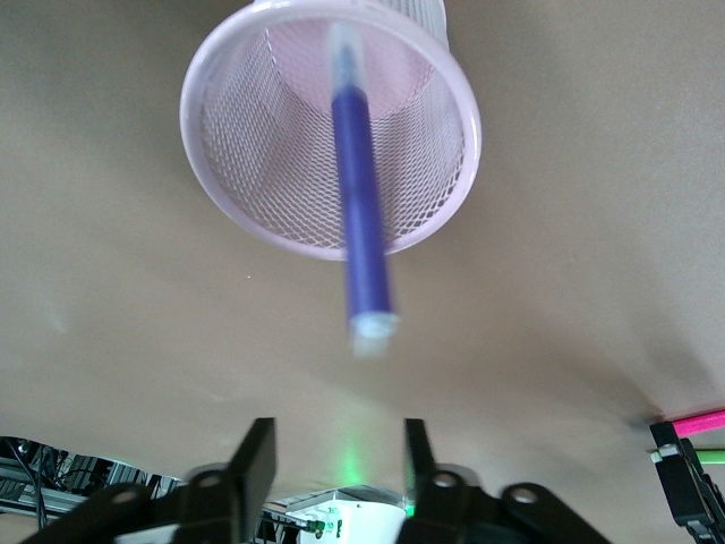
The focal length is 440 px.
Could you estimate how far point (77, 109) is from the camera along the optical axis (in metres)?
0.228

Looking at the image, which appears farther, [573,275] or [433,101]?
[573,275]

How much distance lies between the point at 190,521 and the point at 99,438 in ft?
2.054

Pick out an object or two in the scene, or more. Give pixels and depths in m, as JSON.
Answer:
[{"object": "dark purple pen", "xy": [363, 215], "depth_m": 0.143}, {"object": "pink holder", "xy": [284, 193], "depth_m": 0.173}]

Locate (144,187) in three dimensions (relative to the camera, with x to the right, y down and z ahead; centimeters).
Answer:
(-13.5, -5.4, 26.6)

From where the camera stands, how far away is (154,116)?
229 mm

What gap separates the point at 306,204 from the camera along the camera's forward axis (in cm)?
17.6

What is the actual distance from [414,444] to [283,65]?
0.158 meters

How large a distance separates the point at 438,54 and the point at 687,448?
0.519 m

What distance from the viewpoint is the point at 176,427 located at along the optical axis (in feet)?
1.831

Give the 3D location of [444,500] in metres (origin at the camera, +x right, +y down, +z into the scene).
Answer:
(0.019, 0.055, 0.107)

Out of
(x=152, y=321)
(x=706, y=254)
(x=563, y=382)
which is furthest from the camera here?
(x=563, y=382)

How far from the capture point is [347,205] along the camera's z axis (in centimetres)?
14.6

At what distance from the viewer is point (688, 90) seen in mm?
207

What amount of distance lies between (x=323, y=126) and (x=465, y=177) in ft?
0.274

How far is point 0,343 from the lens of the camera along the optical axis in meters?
0.416

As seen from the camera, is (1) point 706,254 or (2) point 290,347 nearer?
(1) point 706,254

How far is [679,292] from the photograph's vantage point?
319mm
